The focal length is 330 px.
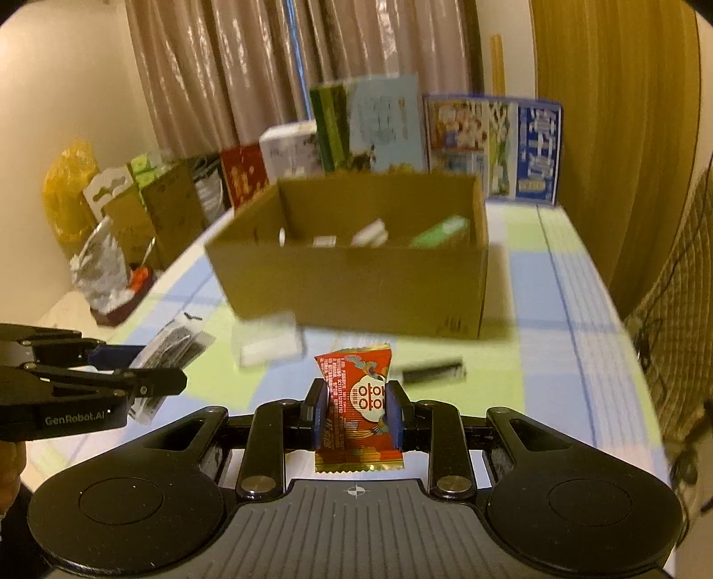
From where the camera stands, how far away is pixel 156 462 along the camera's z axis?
0.056 m

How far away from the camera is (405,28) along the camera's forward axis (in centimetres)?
105.8

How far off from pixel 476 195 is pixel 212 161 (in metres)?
1.546

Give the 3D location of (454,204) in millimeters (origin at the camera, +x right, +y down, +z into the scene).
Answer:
(149, -158, 479)

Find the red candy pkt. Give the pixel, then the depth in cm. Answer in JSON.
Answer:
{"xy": [357, 392], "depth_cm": 13.9}

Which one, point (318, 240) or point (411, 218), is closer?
point (411, 218)

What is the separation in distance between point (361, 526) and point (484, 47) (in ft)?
4.888

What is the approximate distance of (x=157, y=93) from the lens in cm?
141.8

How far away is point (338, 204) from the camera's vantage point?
0.535 metres

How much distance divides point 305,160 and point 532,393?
601 millimetres

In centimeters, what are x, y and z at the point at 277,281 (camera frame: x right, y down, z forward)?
(-9.6, -3.2, 39.2)

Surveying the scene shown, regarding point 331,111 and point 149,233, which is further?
point 149,233

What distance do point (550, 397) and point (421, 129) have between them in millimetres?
512

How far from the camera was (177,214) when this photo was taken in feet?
4.208

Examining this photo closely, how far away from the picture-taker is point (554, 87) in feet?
1.666

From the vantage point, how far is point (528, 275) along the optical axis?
1.495 feet

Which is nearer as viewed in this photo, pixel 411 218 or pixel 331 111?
pixel 411 218

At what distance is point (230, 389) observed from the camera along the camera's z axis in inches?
14.68
